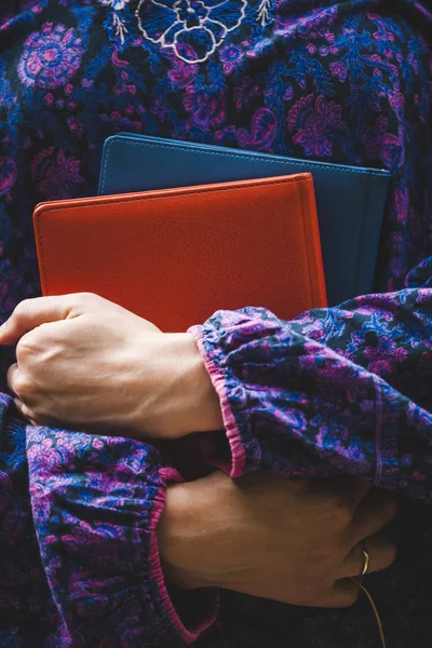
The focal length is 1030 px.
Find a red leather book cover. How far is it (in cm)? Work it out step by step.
Location: (189, 250)
Opposite edges: (38, 252), (319, 247)
Size in the image = sqrt((319 - 38)**2 + (252 - 247)**2) = 281 px
True size ~ 14.5 cm
Depth = focal length * true size / size in the image = 1030 * 14.5 / 281 = 53.1 cm
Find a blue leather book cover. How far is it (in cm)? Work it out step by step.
Location: (225, 164)
Opposite edges: (106, 143), (378, 231)
Size in the image = sqrt((378 - 106)**2 + (231 - 143)**2) = 286 px
True size ~ 15.0 cm
Depth = focal length * true size / size in the image = 1030 * 15.0 / 286 = 54.0 cm
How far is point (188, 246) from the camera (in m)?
0.533
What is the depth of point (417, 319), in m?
0.491
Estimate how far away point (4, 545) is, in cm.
51.4
